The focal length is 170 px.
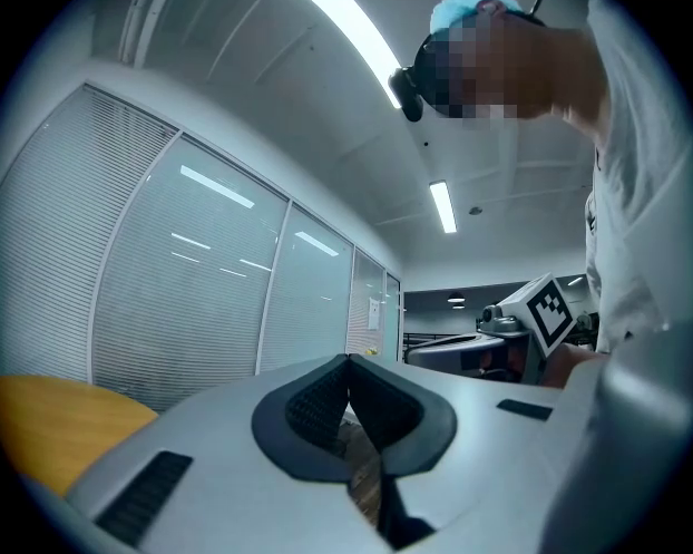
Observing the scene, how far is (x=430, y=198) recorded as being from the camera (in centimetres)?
263.7

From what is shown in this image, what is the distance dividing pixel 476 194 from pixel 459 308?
4.734m

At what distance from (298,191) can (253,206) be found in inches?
21.01

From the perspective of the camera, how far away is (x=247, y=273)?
111.3 centimetres

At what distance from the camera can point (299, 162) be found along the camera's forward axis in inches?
61.09

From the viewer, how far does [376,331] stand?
8.283 ft

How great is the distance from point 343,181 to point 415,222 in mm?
1854

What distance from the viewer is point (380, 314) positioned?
2689mm

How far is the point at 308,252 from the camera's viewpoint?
1583 mm

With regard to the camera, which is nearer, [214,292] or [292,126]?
[214,292]

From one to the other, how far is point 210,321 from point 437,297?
5873 millimetres

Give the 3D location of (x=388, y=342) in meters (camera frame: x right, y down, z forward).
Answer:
(0.758, 1.199, 2.904)

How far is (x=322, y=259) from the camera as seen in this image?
5.683 feet

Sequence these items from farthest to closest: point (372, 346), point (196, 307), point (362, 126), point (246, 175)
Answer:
point (372, 346), point (362, 126), point (246, 175), point (196, 307)

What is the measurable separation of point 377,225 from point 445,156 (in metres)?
1.545

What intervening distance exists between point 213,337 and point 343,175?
7.854 ft

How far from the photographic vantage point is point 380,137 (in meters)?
1.801

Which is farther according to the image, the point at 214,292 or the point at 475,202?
the point at 475,202

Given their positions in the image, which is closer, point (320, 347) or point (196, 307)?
point (196, 307)

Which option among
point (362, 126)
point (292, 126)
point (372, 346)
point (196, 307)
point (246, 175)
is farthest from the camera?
point (372, 346)

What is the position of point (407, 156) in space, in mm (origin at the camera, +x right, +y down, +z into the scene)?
(849, -1695, 2001)

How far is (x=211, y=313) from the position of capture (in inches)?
34.83

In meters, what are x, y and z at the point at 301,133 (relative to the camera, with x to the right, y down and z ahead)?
(-0.527, -1.673, 1.579)
